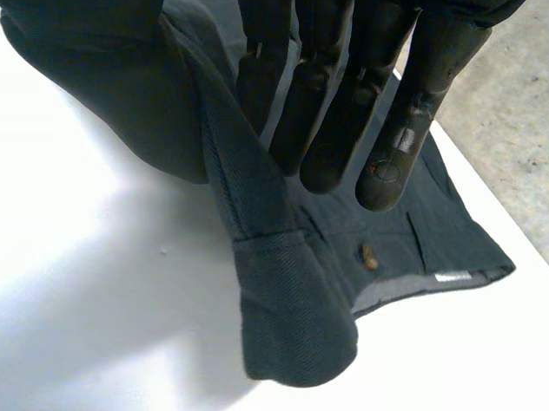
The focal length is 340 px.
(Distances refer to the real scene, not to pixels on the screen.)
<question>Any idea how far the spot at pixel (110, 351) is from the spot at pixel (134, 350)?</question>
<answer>Estimated: 0.012 m.</answer>
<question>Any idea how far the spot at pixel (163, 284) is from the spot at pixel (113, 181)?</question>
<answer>Estimated: 0.077 m.</answer>
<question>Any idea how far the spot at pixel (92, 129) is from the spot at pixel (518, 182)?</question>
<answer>Estimated: 0.643 m.</answer>
